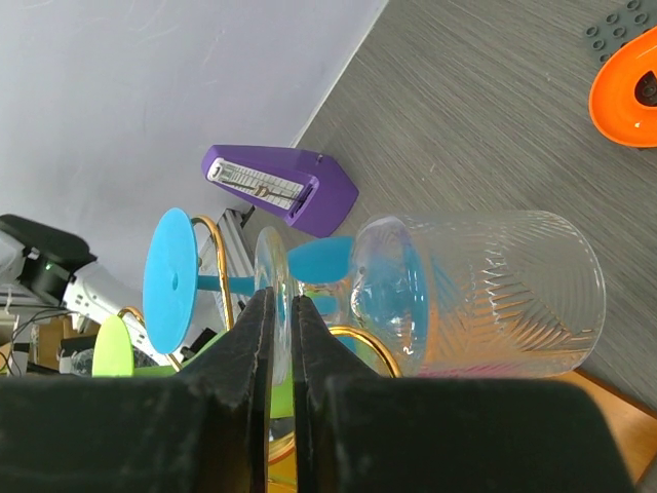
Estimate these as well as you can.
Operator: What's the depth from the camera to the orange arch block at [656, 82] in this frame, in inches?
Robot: Depth: 14.8in.
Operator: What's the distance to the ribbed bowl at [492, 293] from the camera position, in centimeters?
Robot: Approximately 16.2cm.
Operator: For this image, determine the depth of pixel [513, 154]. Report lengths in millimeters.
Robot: Estimated at 469mm.
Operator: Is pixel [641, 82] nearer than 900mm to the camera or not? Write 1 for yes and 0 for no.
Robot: 1
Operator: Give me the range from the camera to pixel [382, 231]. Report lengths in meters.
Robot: Estimated at 0.173m.
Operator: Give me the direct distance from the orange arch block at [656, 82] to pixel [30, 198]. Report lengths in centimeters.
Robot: About 80.8cm.
